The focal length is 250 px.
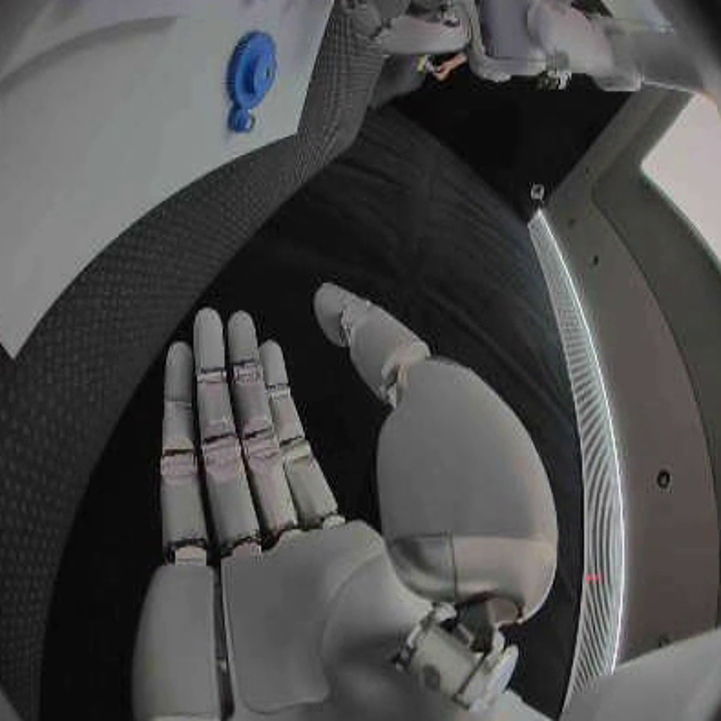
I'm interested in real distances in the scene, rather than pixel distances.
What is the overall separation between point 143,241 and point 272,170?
22.5 cm

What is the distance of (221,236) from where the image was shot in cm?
26.0

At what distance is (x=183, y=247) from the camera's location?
0.652ft

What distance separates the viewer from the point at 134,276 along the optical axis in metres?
0.15

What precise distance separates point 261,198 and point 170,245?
0.577 ft

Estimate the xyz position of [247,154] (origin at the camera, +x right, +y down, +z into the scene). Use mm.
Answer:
(-126, -192, 230)

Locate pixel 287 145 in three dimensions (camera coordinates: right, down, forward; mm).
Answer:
(-105, -260, 309)

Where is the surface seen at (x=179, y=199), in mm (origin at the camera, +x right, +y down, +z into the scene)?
(-156, -117, 166)

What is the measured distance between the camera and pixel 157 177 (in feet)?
0.41

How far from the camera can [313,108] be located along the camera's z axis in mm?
319

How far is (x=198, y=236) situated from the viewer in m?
0.21

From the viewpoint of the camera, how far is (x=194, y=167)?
160 millimetres

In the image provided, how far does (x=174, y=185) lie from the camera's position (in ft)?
0.48

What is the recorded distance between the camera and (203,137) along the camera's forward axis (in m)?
0.15
